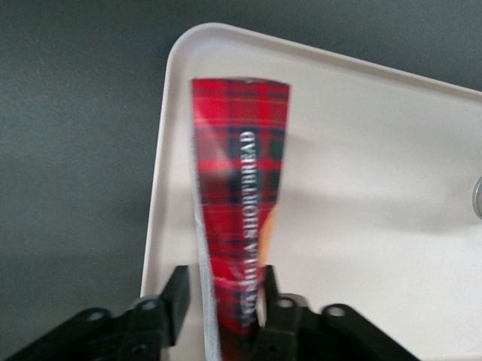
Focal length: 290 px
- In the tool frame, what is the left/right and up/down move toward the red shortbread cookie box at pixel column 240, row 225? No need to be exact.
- 1 centimetre to the right; 5 centimetres up
